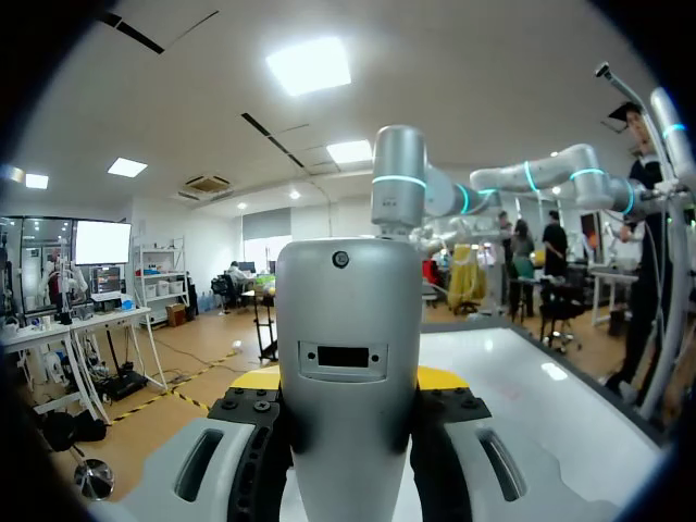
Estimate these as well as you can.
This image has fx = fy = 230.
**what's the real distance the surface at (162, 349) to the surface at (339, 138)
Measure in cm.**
It comes to 369.1 cm.

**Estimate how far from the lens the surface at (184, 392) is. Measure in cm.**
134.5 cm, roughly.

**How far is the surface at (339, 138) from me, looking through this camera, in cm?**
Looks like 272.0 cm.

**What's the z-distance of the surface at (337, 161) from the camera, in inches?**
133.3 in.

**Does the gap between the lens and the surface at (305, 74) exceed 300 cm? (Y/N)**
N

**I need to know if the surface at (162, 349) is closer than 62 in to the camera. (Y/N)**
N

